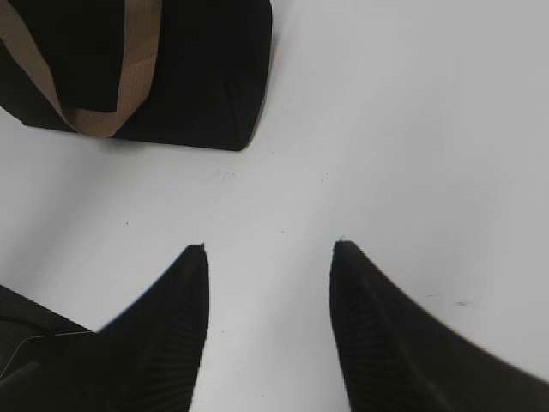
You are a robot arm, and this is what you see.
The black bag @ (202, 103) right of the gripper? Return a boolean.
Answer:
false
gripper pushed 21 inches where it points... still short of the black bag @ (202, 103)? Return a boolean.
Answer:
false
